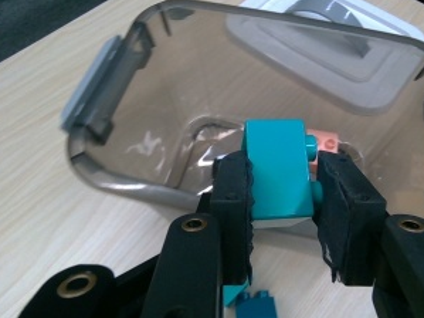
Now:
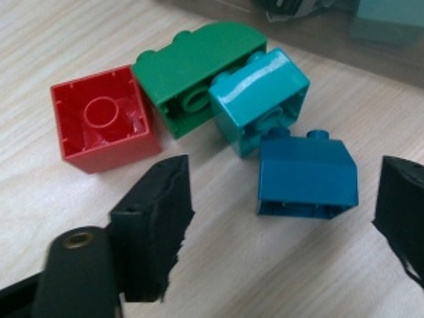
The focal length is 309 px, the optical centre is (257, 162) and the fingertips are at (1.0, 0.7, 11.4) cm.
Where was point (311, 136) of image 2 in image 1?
[258, 296]
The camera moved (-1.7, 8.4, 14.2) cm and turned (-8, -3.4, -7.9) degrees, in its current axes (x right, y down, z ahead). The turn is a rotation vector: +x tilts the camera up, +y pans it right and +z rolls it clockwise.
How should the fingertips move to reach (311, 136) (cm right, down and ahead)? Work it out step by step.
Match in image 1: (258, 296)
Lens distortion: small
With the camera's turn undone = (258, 296) rotated by (8, 3.4, 7.9) degrees = (261, 248)
Parallax in y = 248 - 136 = 112 px
Pixels from centre = 248 - 162 = 86 px
Depth = (focal length · move down - pixels from centre · move ahead) / parallax = (309 · 8.4 - 86 · 14.2) / 112 = (2595.6 - 1221.2) / 112 = 1374.4 / 112 = 12.3 cm
Right of the camera = (x - centre x) · depth / focal length = (311 - 257) · 12.3 / 309 = 2.1 cm
Down from the camera = (y - centre y) · depth / focal length = (136 - 162) · 12.3 / 309 = -1.0 cm
Offset = (right, down, depth) - fingertips = (2.1, -1.0, 12.3) - (1.0, 0.7, 11.4) = (1.1, -1.7, 0.9) cm
Would the fingertips close on that exact spot? maybe
